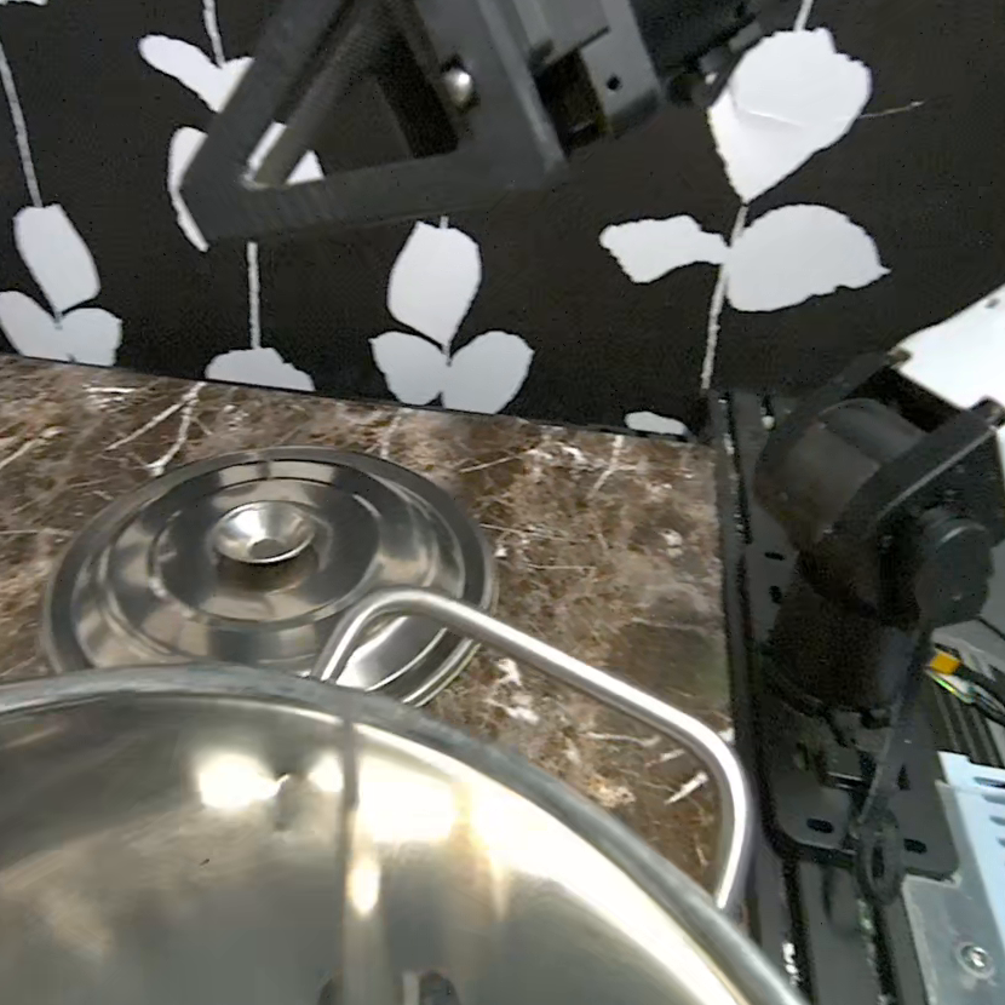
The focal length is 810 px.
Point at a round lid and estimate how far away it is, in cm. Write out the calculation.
Pixel: (222, 566)
Edges: (62, 560), (489, 560)
Span in the image = 489 - 62 = 427 px
Real span ≈ 25.9 cm
Depth = focal length · real span / span in the image = 810 · 25.9 / 427 = 49.1 cm
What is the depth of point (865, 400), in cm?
33.1
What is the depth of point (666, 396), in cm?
68.0
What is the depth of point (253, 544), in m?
0.473
